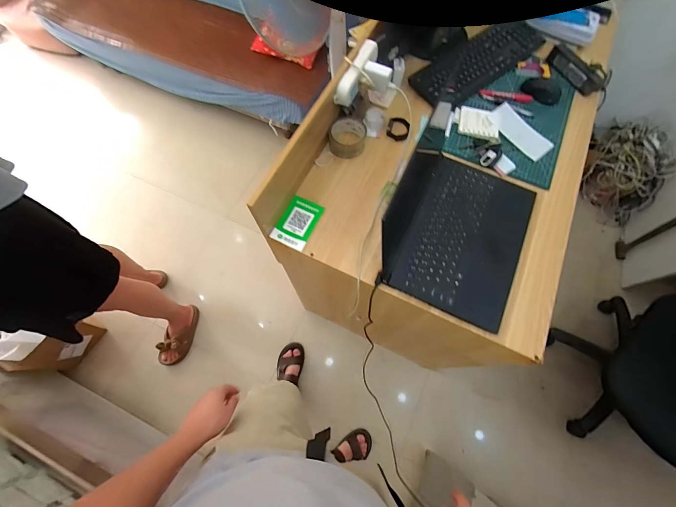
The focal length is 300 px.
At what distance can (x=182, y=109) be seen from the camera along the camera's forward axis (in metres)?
1.75

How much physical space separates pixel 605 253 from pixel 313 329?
145.9cm

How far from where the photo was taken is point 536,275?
2.076 ft

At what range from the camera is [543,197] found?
710 millimetres

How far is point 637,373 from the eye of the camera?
3.284 ft

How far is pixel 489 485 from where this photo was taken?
116.4 cm

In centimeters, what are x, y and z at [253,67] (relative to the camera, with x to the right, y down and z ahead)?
(-41.1, -91.1, 146.8)

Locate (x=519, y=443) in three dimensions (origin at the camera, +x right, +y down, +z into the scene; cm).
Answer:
(71.5, 74.8, 118.3)

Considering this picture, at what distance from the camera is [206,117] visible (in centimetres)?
178.2

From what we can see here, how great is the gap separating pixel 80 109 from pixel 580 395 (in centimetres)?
254.4

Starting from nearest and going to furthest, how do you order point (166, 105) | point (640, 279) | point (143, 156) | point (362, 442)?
1. point (362, 442)
2. point (640, 279)
3. point (143, 156)
4. point (166, 105)

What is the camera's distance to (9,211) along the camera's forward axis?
28.67 inches

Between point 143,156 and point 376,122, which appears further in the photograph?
point 143,156

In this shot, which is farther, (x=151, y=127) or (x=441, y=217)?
(x=151, y=127)

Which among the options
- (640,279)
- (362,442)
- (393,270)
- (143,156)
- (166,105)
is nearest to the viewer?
(393,270)

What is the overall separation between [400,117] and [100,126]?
150.3cm

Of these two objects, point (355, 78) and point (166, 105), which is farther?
point (166, 105)

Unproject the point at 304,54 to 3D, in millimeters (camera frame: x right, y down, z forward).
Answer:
(-155, -924, 1394)

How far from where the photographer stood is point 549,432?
119.3 centimetres

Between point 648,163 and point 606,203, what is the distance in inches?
8.80

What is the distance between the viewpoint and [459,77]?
2.635 ft

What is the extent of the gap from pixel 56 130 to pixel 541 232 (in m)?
1.81

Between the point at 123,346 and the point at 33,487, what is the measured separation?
784 mm
